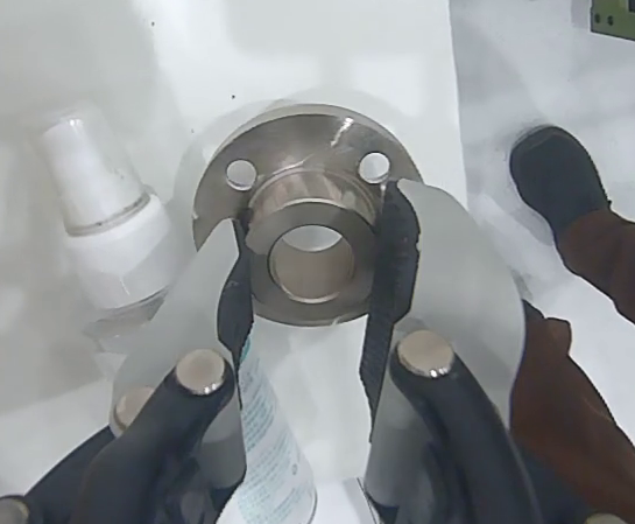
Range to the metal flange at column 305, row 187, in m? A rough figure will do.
~0.12 metres
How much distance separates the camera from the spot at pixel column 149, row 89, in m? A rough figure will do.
~0.14 metres
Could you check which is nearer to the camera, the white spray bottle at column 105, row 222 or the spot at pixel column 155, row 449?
the spot at pixel column 155, row 449
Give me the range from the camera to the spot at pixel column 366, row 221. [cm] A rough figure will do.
~12 centimetres
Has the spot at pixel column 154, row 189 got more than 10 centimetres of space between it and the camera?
yes
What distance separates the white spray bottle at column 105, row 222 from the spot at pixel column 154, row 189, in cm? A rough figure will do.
~2 centimetres
